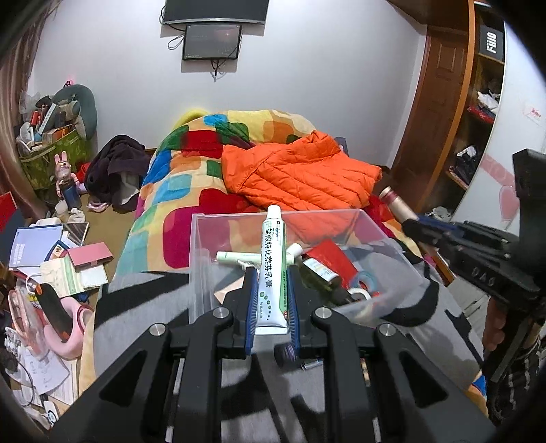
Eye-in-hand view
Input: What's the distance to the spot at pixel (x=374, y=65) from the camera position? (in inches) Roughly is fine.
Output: roughly 56 inches
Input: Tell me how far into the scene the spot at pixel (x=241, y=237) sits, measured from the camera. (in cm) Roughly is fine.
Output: roughly 29 centimeters
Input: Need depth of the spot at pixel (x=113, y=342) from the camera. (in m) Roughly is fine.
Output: roughly 0.16 meters
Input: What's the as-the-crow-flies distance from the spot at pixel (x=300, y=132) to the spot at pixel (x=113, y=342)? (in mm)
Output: roughly 954 millimeters
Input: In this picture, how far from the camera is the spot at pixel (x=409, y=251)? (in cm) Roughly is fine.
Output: roughly 37 centimeters
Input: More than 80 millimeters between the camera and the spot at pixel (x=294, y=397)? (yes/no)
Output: yes
